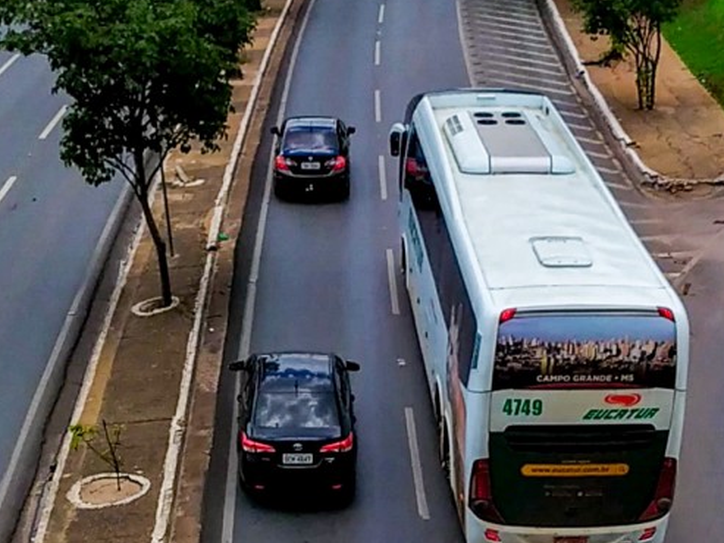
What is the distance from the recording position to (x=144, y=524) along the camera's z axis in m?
15.1

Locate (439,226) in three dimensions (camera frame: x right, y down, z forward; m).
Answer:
(1.09, -0.63, 16.72)

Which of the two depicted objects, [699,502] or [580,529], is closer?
[580,529]

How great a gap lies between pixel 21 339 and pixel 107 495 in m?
6.11

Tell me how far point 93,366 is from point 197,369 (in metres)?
1.77

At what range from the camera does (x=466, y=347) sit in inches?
537

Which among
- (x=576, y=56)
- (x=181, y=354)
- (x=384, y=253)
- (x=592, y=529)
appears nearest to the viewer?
(x=592, y=529)

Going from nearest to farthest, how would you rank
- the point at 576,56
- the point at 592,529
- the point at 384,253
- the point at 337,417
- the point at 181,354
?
the point at 592,529, the point at 337,417, the point at 181,354, the point at 384,253, the point at 576,56

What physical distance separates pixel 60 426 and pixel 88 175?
4.89 metres

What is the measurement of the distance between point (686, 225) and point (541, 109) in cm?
720

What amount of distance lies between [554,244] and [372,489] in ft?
15.0

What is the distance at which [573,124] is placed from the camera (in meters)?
33.0

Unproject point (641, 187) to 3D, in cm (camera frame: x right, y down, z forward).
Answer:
(656, -198, 2813)

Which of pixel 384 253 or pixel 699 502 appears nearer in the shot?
pixel 699 502

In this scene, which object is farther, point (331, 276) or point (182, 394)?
point (331, 276)

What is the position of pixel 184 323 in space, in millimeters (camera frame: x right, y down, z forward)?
(-3204, 940, 21390)

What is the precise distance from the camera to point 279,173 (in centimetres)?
2747

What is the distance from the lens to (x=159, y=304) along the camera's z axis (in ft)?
73.1

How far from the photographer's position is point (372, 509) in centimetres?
1580

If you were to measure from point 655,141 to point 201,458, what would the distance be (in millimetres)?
18392

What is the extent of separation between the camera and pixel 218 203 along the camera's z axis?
88.4ft

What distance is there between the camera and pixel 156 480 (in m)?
16.2

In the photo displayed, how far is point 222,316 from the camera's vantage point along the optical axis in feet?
71.2
